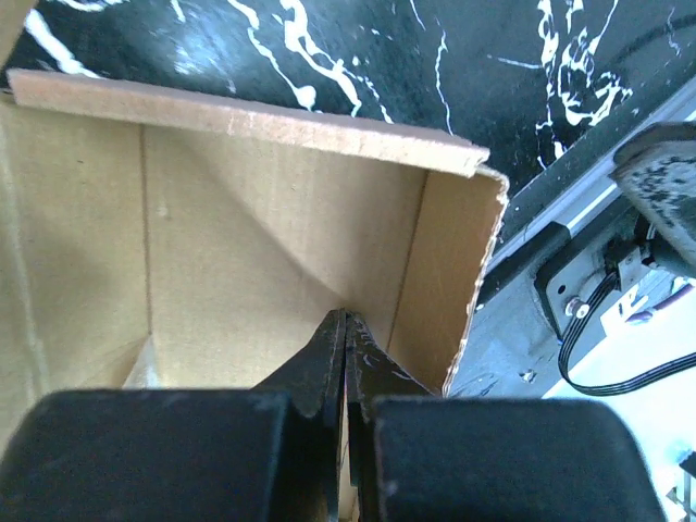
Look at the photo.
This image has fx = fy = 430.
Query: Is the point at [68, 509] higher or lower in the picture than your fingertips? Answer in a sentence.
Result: The point at [68, 509] is lower in the picture.
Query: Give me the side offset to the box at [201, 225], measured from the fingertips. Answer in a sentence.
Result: Seen from the wrist camera, the box is offset from the fingertips by 5.0 centimetres left.
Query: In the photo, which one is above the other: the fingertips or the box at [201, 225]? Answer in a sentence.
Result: In the photo, the box at [201, 225] is above the fingertips.
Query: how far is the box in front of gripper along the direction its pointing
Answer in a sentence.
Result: The approach depth from the fingertips to the box is about 2.5 centimetres.
